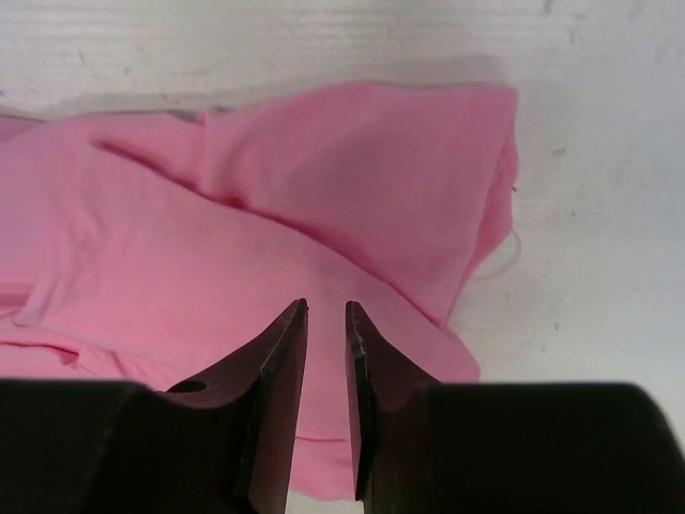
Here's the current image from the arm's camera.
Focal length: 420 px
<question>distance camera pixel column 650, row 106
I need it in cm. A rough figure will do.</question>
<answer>~15 cm</answer>
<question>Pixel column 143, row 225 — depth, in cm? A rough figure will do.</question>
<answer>~18 cm</answer>
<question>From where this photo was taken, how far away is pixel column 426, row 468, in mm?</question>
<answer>~31 mm</answer>
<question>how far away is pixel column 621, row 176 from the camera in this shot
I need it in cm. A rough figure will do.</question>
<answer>~16 cm</answer>
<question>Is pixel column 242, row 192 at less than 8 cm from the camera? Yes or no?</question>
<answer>No</answer>
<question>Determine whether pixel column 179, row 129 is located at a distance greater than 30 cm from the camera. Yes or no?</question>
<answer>No</answer>
